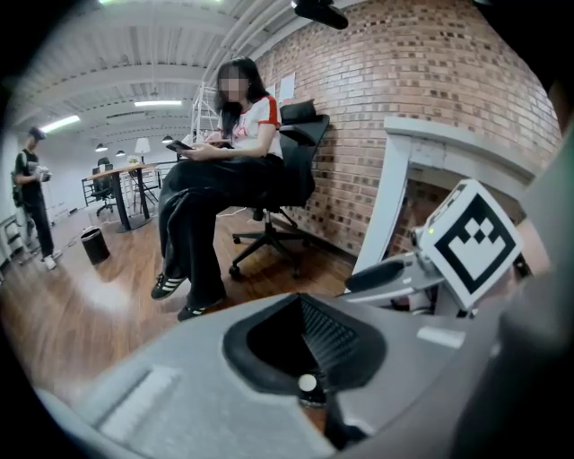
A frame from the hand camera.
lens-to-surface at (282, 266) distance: 86.3 centimetres
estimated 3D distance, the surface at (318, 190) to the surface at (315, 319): 101.7 centimetres
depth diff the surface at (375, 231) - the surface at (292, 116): -56.4 centimetres
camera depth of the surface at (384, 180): 24.3 centimetres
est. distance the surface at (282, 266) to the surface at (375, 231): 67.6 centimetres
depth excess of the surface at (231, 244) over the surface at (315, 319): 96.6 centimetres
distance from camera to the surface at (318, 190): 101.6 centimetres
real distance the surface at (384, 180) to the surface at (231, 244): 108.3 centimetres
